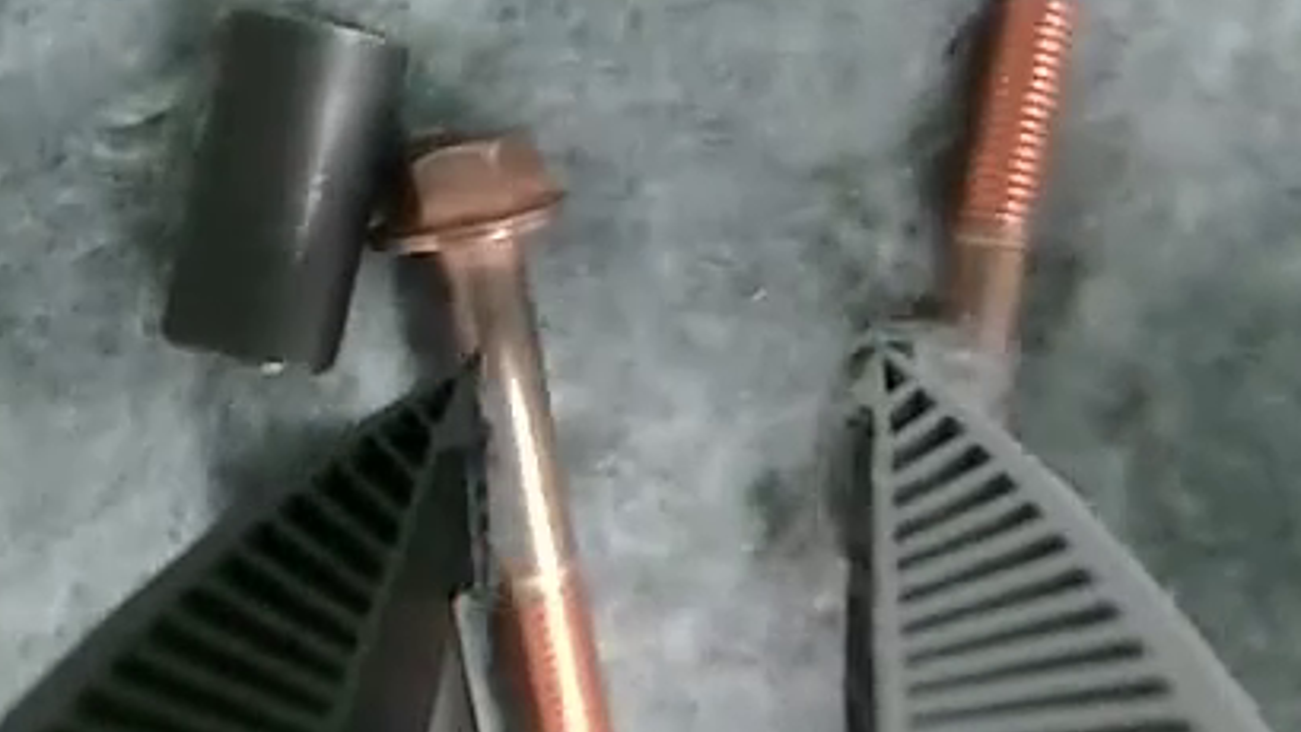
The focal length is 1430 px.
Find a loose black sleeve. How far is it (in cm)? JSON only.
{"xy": [281, 186], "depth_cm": 13.6}
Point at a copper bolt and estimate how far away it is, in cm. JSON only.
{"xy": [513, 491], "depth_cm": 14.5}
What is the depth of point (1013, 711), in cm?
7.3
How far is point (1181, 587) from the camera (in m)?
0.159
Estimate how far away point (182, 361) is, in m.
0.147
